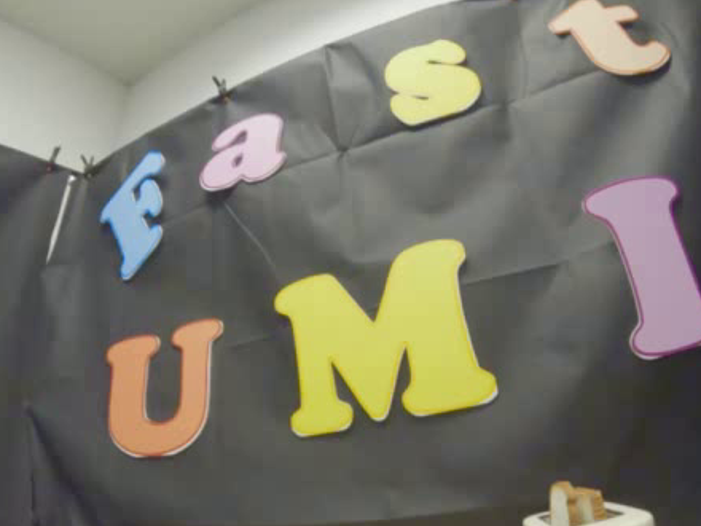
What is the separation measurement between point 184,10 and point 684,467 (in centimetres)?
268.1

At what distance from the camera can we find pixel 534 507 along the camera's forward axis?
625 mm

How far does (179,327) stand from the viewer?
1.06m

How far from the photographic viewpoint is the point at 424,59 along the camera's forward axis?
107.0cm

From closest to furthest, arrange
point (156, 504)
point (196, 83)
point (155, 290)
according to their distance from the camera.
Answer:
point (156, 504), point (155, 290), point (196, 83)

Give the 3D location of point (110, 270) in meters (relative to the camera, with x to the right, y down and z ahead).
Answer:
(-0.624, -0.007, 1.281)

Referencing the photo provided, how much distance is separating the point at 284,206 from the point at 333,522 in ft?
2.25

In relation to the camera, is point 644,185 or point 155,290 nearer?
point 644,185

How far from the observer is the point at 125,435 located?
1006mm

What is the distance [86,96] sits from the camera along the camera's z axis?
2185 millimetres

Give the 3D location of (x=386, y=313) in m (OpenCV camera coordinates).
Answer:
(0.059, 0.090, 0.848)

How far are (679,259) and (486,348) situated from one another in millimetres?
336

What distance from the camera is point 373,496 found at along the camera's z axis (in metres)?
0.72

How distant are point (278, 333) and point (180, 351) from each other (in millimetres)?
245

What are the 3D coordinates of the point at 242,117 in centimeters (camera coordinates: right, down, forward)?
(-26.7, -43.3, 127.8)

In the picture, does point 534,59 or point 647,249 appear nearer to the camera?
point 647,249

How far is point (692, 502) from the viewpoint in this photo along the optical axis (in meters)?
0.55

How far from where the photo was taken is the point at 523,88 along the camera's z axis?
0.92m

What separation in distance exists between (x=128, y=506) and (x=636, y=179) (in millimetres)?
1189

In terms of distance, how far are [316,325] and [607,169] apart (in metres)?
0.58

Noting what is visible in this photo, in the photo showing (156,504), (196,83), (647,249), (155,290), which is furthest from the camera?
(196,83)

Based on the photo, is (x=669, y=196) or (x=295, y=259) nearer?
(x=669, y=196)

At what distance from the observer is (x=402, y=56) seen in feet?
3.62
